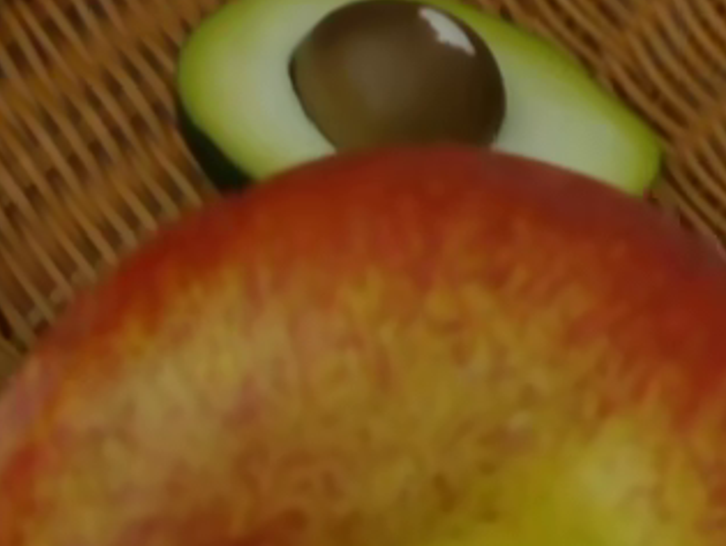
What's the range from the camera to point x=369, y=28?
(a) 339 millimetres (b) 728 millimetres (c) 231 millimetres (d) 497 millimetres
c
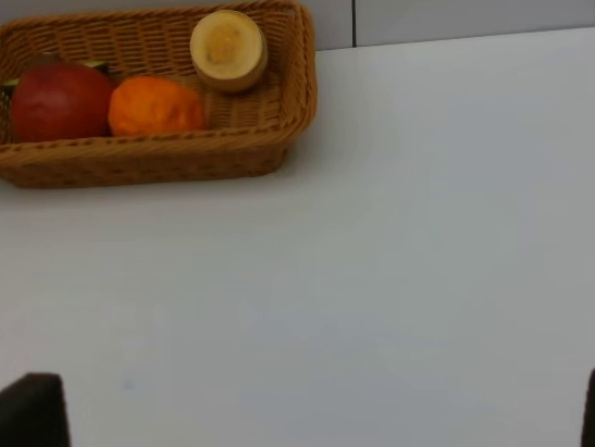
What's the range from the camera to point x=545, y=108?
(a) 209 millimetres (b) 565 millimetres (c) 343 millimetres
b
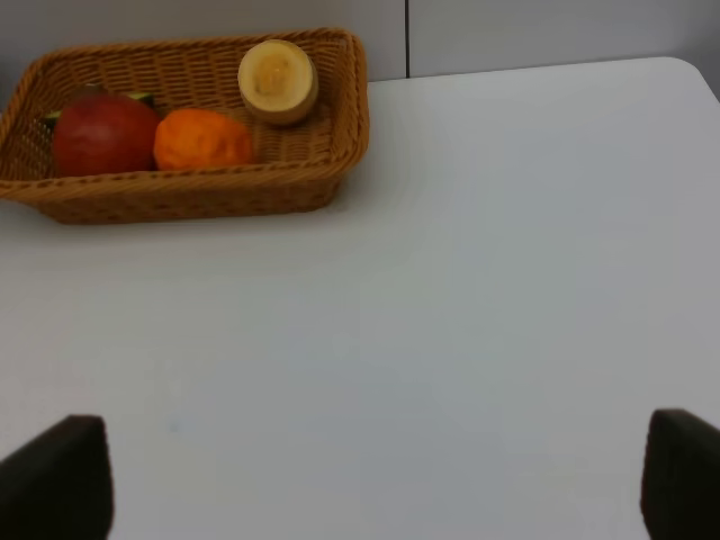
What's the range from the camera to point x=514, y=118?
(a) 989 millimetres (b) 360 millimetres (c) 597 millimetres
c
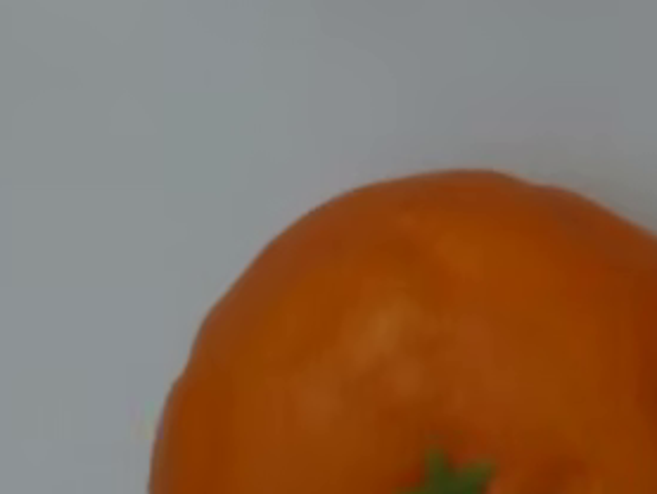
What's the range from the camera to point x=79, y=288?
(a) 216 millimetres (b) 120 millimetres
a
